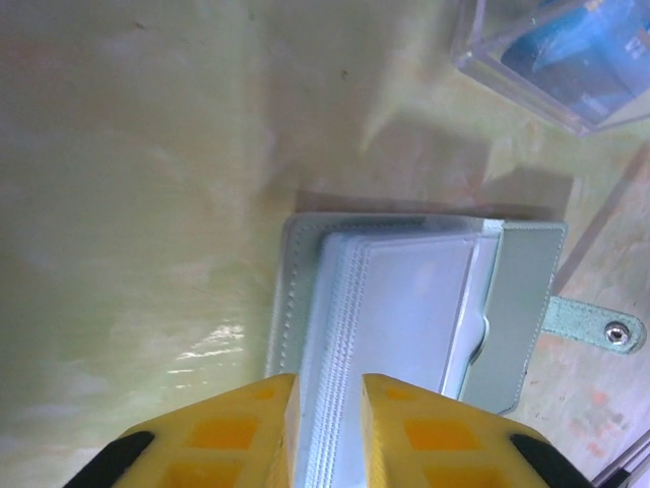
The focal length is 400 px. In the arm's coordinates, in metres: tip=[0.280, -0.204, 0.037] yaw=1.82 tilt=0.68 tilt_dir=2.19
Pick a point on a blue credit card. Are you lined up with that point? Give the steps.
Blue credit card: at (587, 58)
Spot straight below the gripper: (281, 330)
Gap right in the picture ≈ 0.114 m
Gap up in the picture ≈ 0.079 m
Picture right, in the arm's axes = (cos(yaw), sin(yaw)) = (cos(1.82), sin(1.82)) = (-0.247, 0.969)
Picture up, in the arm's axes = (-sin(yaw), cos(yaw)) = (-0.969, -0.247)
Move = gap right * picture right + gap up * picture up = 0.114 * (-0.247, 0.969) + 0.079 * (-0.969, -0.247) = (-0.105, 0.091) m
Target = tip + move = (0.280, -0.204) + (-0.105, 0.091) = (0.175, -0.113) m
Distance to move = sqrt((-0.105)^2 + 0.091^2) = 0.139 m
Lined up (within 0.02 m)? 0.139 >= 0.02, so no
